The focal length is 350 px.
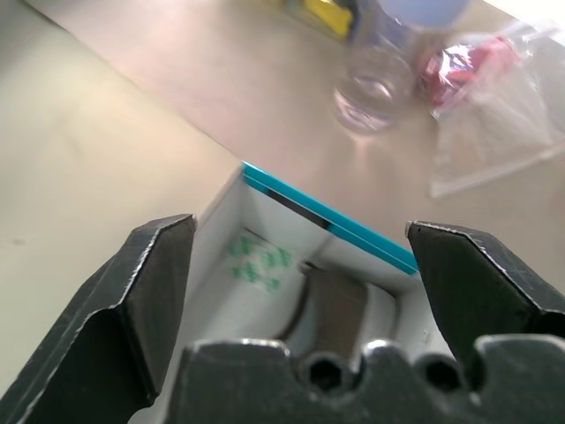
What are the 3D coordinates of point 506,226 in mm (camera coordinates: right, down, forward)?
(187, 12, 288)

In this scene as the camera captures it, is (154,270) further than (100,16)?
No

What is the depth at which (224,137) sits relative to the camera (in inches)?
12.18

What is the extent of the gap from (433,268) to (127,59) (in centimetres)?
34.8

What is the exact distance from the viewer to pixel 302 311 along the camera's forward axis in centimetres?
23.5

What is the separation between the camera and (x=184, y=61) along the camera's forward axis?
13.60 inches

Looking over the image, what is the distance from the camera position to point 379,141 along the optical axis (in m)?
0.322

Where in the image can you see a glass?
(372, 88)

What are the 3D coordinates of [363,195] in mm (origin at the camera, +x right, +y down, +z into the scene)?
(70, -14, 295)

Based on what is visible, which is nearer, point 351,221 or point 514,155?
point 351,221

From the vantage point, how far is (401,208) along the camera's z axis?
29.2 cm

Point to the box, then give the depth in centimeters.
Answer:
[328, 223], 20.3 centimeters

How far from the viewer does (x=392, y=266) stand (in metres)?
0.201

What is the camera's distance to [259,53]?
0.363m

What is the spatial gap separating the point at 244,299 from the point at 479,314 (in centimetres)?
18.2

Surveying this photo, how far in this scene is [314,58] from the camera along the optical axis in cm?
36.9

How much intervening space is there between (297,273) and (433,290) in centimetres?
16.5

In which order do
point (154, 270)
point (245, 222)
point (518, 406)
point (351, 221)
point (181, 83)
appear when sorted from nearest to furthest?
point (518, 406) < point (154, 270) < point (351, 221) < point (245, 222) < point (181, 83)
